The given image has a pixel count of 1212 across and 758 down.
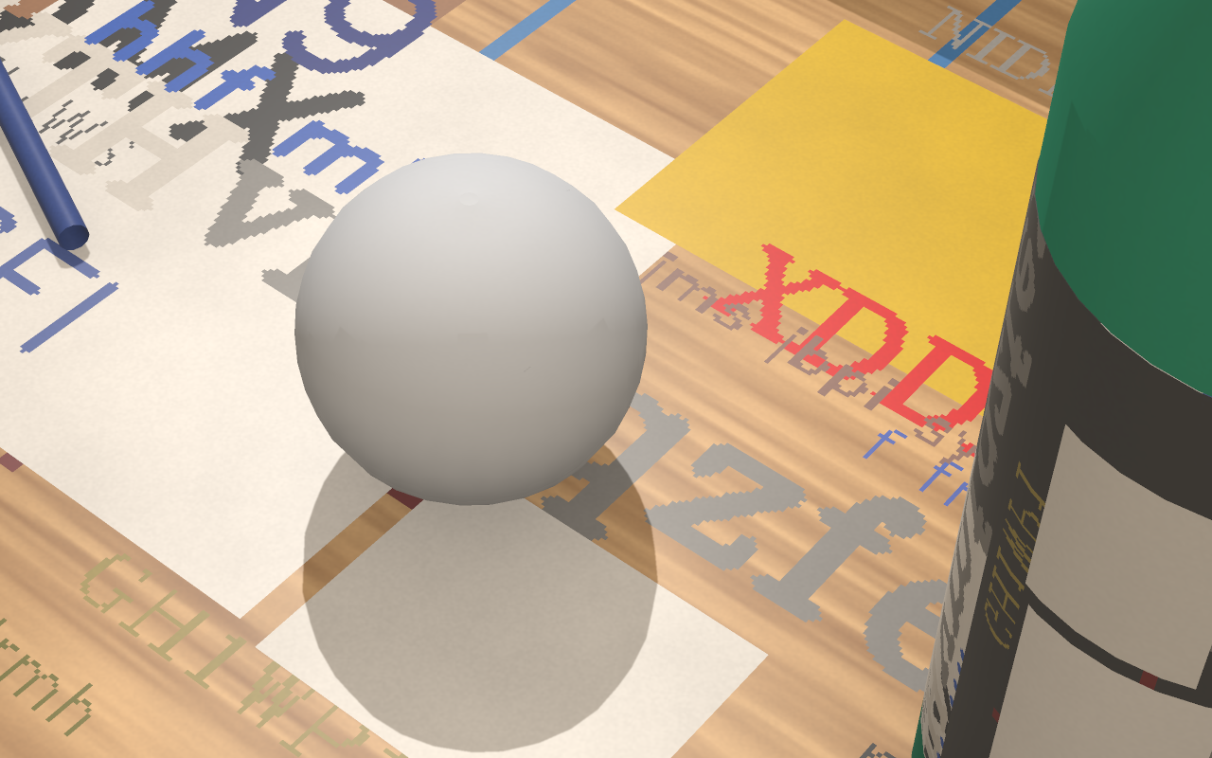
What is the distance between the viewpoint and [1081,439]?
24.4 centimetres

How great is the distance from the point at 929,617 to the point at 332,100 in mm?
151

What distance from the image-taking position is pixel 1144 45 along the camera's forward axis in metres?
0.220

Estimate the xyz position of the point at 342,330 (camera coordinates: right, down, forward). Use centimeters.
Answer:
(-3.7, -0.7, 32.8)

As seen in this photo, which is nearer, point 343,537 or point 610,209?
point 343,537

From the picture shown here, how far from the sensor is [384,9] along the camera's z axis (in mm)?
442

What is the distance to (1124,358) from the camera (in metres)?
0.232

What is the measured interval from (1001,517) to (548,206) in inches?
3.68

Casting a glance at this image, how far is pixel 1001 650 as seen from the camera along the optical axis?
276 millimetres

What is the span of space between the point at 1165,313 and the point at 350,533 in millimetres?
162

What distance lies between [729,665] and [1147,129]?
0.460 feet

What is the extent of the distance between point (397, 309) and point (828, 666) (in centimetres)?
8.1

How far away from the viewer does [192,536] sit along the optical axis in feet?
1.158

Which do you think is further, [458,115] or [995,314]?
[458,115]

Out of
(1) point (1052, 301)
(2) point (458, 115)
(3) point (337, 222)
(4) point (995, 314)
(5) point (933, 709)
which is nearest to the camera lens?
(1) point (1052, 301)

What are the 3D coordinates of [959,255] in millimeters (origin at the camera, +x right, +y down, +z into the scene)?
(60, -21, 400)

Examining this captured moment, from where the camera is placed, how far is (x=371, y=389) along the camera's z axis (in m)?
0.327

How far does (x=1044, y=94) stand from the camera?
43.1cm

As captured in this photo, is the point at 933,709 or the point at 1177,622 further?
the point at 933,709

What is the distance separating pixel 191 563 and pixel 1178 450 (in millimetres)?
167

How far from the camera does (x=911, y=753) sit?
32.9 cm

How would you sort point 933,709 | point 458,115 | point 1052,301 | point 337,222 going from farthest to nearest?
1. point 458,115
2. point 337,222
3. point 933,709
4. point 1052,301

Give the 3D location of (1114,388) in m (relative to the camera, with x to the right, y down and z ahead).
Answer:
(0.051, 0.001, 0.236)
